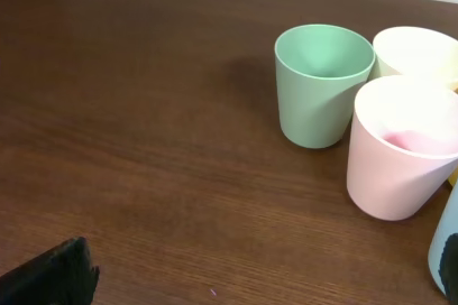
<question>how wide the soft pink plastic cup near [417, 131] is? (in cm) Roughly is fine. Digits only.</question>
<answer>10</answer>
<question>How far does the camera sit from the soft pink plastic cup near [417, 131]? (in cm) Roughly is fine. Digits only.</question>
<answer>27</answer>
